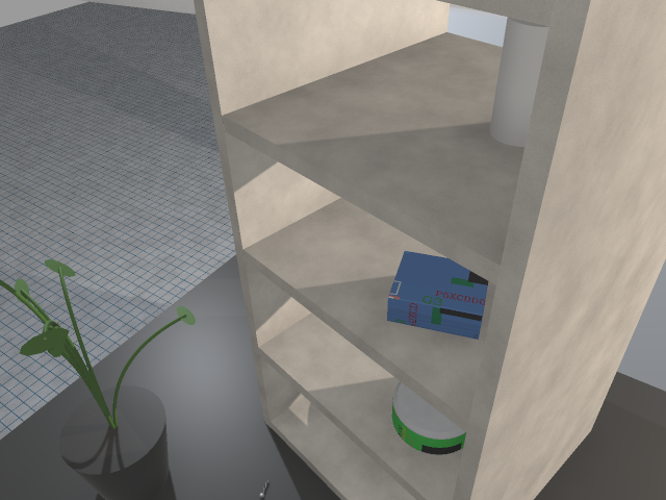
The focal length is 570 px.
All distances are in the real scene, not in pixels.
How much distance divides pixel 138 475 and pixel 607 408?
0.613 metres

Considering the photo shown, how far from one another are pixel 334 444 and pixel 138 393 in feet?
0.831

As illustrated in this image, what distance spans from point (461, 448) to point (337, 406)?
0.434 feet

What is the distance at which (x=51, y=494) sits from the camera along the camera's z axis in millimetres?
702

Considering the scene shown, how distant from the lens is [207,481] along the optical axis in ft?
2.330

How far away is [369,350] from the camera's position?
0.475 metres

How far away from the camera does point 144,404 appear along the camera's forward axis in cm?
67.6

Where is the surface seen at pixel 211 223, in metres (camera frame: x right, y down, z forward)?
(-0.482, -0.106, 2.254)

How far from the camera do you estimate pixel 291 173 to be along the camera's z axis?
577mm

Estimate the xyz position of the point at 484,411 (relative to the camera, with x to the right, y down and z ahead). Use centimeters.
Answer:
(10.5, 11.2, 39.2)

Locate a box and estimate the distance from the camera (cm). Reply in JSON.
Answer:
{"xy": [437, 296], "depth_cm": 47.3}

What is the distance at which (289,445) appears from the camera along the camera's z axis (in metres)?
0.743

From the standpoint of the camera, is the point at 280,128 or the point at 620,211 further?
the point at 280,128

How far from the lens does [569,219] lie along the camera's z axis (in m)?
0.320

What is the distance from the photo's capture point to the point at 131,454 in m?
0.624

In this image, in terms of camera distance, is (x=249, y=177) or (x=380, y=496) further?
(x=380, y=496)

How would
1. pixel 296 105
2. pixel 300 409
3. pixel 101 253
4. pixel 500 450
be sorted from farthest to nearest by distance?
pixel 101 253, pixel 300 409, pixel 296 105, pixel 500 450

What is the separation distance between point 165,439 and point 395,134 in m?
0.459
